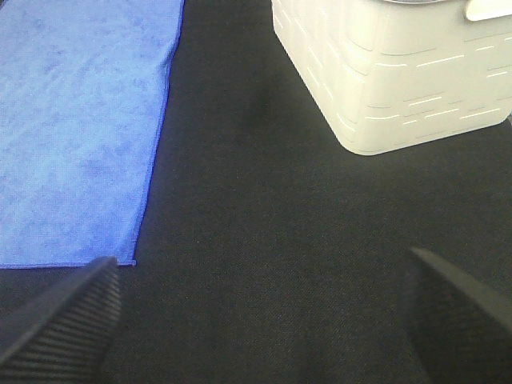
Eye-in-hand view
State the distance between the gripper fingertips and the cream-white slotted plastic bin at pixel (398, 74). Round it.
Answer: 28 cm
